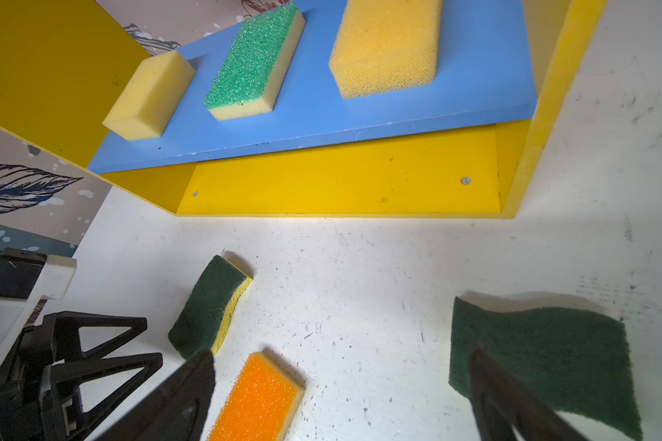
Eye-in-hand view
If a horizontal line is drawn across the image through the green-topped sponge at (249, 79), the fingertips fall below it.
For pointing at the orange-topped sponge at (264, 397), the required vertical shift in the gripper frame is down.
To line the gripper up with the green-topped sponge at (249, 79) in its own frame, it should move 7.6 centimetres left and 8.6 centimetres up.
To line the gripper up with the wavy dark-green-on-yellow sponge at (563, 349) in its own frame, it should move 16.1 centimetres right and 7.6 centimetres down.
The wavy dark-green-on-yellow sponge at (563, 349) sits 18.8 centimetres from the gripper's fingertips.
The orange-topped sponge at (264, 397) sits 21.1 centimetres from the gripper's fingertips.
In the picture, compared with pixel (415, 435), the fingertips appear higher.
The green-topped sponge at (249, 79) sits 22.0 centimetres from the gripper's fingertips.
